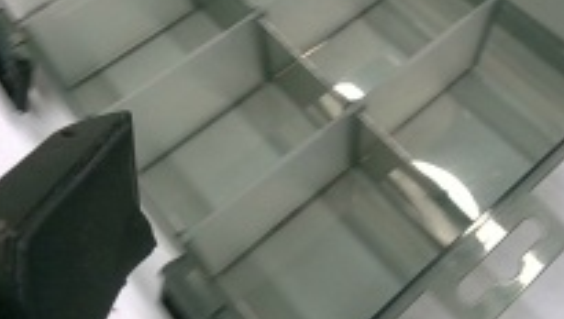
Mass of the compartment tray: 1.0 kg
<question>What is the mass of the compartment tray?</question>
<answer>1.0 kg</answer>
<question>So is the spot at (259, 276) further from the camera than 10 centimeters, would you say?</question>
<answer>yes</answer>
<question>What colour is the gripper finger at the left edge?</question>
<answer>The gripper finger is black.</answer>
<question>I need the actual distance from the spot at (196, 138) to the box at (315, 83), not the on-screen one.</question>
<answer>approximately 5.6 centimeters</answer>
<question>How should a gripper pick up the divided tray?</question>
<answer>Grip it firmly by its outer rim and keep it level as it is lifted.</answer>
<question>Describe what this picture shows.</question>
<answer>A shiny, empty tray split into compartments by thin dividers rests on a white surface, with dark gripper parts at the left edge.</answer>
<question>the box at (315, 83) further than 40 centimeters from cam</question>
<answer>no</answer>
